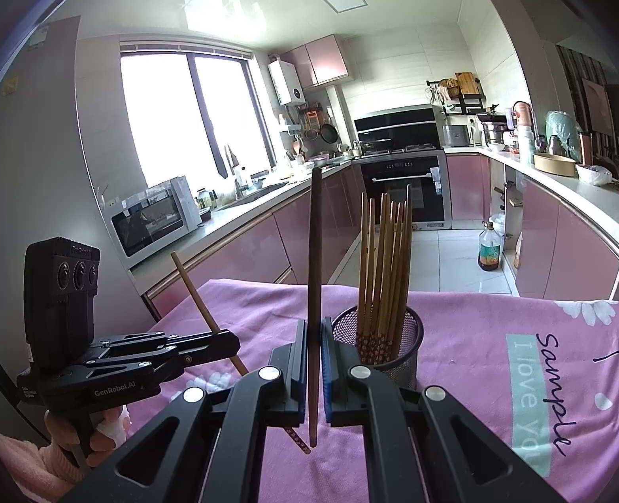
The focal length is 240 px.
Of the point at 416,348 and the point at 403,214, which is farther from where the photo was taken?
the point at 403,214

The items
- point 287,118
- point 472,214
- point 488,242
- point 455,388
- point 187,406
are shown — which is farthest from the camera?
point 287,118

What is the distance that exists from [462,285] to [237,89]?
7.994ft

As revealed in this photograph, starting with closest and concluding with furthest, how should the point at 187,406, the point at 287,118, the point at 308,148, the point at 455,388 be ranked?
the point at 187,406 < the point at 455,388 < the point at 287,118 < the point at 308,148

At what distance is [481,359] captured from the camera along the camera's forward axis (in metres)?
0.210

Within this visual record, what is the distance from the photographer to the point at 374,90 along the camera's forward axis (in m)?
2.169

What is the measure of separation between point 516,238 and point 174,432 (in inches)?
71.21

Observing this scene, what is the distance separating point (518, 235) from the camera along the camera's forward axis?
1.155 m

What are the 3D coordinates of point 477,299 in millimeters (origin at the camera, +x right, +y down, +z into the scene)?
(243, 65, 285)

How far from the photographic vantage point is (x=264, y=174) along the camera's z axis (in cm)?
214.0

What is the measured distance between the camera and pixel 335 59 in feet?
6.318

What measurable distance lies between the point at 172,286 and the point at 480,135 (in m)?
2.484

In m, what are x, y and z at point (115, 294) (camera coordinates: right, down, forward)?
(-0.464, 0.094, 0.436)

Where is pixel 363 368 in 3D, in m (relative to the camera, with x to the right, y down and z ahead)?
(0.019, 0.041, 0.076)

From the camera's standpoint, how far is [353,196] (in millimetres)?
2226

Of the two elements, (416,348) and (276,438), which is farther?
(276,438)

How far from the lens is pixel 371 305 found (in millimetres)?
225

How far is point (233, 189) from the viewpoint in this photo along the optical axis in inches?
60.29

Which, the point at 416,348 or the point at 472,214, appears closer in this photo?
the point at 416,348

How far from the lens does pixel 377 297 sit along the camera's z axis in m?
0.224

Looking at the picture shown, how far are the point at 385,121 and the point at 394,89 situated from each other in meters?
0.422

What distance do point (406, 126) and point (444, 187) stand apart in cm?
77.1

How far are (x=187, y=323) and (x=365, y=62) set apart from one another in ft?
9.478
